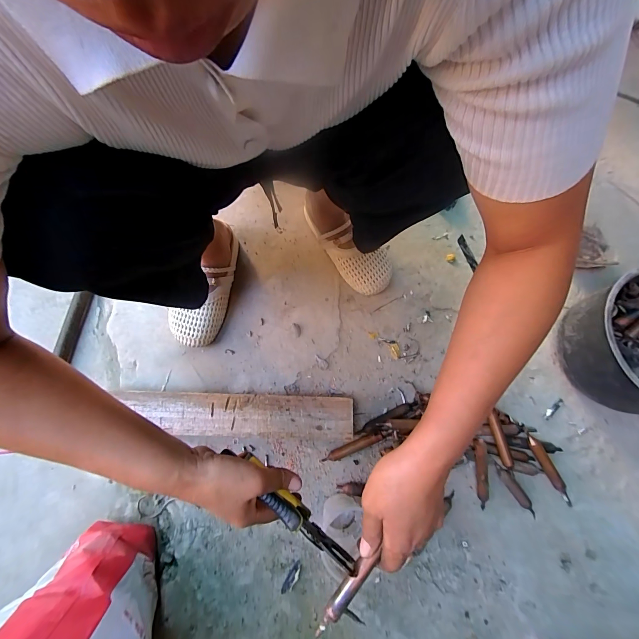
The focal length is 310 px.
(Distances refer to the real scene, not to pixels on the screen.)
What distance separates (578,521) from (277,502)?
537mm

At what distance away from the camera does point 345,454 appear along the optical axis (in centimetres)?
54.4

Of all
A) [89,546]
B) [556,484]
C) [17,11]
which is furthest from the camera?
[556,484]

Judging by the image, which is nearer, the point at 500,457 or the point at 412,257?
the point at 500,457

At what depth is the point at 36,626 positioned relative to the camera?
0.341 metres

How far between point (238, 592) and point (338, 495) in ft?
0.710

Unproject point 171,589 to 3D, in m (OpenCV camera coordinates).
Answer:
(-0.242, 0.441, 0.509)

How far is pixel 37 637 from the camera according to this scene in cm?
32.9

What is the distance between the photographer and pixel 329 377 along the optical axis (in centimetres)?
59.4

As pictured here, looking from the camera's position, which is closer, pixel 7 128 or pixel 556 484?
pixel 7 128

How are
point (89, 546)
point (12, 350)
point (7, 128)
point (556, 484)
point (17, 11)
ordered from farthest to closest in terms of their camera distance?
point (556, 484) > point (89, 546) > point (12, 350) > point (7, 128) > point (17, 11)

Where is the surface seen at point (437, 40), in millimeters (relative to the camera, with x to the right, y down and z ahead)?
(62, -146, 163)

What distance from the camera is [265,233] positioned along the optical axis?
0.661 meters

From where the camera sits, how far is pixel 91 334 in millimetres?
652

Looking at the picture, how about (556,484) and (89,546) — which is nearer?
(89,546)

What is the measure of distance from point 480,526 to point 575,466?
0.646 feet

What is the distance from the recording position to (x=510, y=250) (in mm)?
270

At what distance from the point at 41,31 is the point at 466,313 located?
0.325 m

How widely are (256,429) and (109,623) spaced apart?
0.915 ft

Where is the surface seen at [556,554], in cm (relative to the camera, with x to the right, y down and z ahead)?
(38.7, 38.4, 50.8)

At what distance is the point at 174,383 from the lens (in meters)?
0.589

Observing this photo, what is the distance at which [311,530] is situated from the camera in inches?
12.54

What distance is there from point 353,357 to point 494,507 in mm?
349
